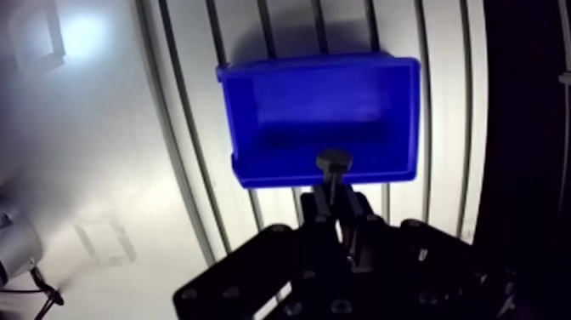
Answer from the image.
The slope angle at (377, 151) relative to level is 84 deg.
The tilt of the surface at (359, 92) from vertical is 88 deg.
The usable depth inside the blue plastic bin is 6.9cm.
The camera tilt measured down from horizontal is 66 deg.
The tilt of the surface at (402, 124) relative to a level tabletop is 90 deg.
